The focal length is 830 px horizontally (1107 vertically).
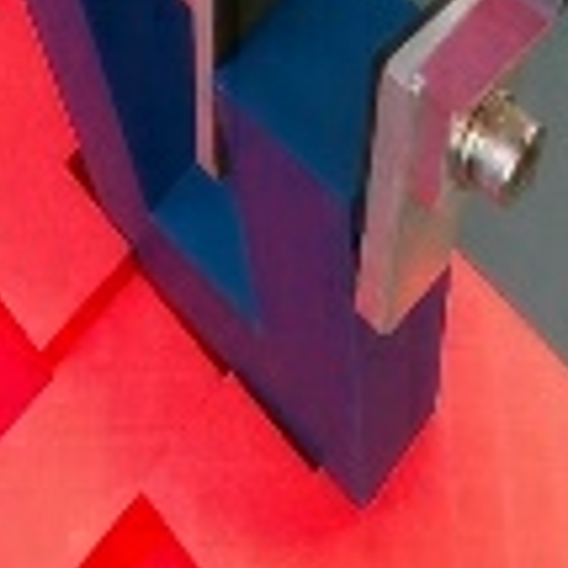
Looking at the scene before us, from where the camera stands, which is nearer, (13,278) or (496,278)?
(13,278)

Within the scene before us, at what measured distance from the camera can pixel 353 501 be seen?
0.211 m

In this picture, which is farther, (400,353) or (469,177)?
(400,353)

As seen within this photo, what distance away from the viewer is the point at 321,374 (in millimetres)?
185

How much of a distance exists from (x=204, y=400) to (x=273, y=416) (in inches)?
0.92

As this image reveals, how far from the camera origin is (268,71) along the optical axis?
0.147 m

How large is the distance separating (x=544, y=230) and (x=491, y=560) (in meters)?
0.122

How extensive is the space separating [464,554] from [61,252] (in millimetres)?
128

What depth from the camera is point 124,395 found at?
23.4 cm

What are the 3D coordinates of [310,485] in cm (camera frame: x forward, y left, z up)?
(21.4, -0.7, -3.9)

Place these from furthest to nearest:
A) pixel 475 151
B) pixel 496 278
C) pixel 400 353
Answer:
pixel 496 278 > pixel 400 353 > pixel 475 151

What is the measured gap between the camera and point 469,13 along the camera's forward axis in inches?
4.73

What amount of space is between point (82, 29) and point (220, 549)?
0.326 ft

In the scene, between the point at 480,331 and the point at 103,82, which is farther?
the point at 480,331

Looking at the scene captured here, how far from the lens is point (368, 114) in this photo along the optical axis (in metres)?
0.127

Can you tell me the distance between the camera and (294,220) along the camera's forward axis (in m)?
0.153

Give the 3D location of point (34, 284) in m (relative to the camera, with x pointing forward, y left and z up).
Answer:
(0.236, 0.071, 0.000)

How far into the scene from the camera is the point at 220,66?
0.150 metres

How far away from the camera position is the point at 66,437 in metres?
0.230

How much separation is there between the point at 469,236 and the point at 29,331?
0.511ft

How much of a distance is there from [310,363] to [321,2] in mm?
62

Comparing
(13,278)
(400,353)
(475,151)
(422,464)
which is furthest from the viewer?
(13,278)

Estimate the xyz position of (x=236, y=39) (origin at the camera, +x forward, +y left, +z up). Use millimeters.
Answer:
(150, 9, 32)
